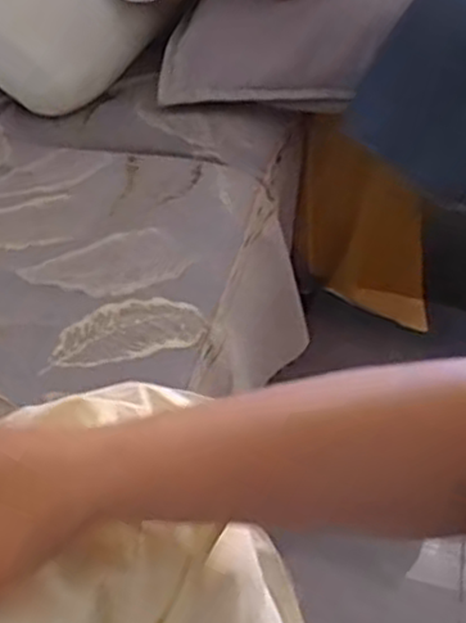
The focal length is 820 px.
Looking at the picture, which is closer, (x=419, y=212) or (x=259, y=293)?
(x=259, y=293)

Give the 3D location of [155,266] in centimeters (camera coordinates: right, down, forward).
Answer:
(-8.2, -4.7, 85.9)

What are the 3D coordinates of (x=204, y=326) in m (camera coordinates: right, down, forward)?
(-0.030, 0.016, 0.828)

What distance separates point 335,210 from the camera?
1242mm

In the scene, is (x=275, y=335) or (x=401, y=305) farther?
(x=401, y=305)

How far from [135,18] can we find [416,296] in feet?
2.076

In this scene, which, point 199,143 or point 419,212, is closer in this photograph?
point 199,143

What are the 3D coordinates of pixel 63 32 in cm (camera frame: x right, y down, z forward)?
(-23.0, -37.5, 109.7)

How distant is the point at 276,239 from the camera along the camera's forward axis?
3.430 feet

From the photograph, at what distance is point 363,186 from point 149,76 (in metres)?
0.337

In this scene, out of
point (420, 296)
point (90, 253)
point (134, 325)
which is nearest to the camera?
point (134, 325)

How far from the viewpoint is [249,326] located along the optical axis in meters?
0.919

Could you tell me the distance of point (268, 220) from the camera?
103.1cm

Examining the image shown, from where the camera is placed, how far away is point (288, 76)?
110.7cm

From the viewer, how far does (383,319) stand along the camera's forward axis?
1.455 m

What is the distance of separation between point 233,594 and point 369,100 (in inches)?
31.70

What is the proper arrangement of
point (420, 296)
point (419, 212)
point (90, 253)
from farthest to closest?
1. point (420, 296)
2. point (419, 212)
3. point (90, 253)

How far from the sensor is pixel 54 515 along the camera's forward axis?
13.83 inches

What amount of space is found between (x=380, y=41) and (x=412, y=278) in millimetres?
415

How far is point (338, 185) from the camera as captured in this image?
1192mm

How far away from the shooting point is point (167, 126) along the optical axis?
3.593ft

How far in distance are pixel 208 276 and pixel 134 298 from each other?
9.2 cm

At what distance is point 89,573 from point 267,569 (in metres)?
0.155
